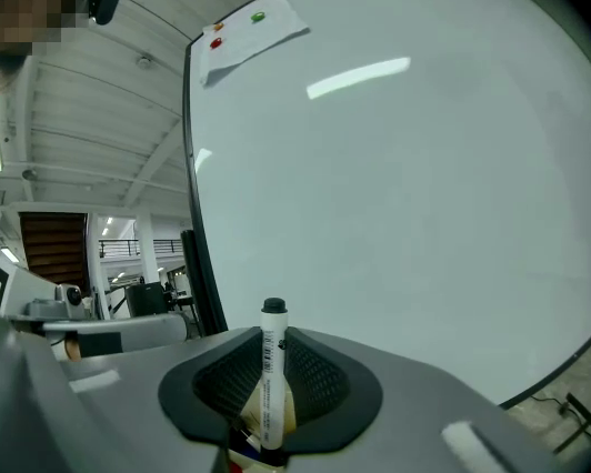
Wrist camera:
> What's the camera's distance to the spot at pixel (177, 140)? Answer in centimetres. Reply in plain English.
The depth of the spot at pixel (177, 140) is 148.6 centimetres.
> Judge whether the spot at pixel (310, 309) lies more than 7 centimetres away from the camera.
Yes.
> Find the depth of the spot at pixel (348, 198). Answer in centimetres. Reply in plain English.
The camera sees the spot at pixel (348, 198) at a depth of 14.2 centimetres.
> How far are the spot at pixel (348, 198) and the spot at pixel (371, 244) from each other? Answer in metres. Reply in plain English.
The Euclidean distance from the spot at pixel (348, 198) to the spot at pixel (371, 244) measures 0.044 metres.
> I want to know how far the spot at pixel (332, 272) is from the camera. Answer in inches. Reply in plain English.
The spot at pixel (332, 272) is at a depth of 5.7 inches.
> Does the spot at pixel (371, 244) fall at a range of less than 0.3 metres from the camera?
Yes.
